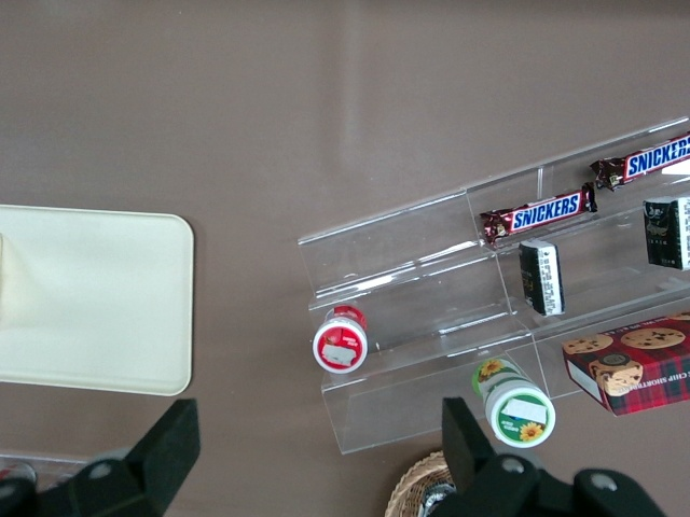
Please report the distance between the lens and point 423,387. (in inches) 20.4 in
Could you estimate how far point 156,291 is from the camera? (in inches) 23.9 in
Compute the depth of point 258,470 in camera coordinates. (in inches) 24.7 in
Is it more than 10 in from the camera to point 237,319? yes
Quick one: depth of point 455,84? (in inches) 21.7 in
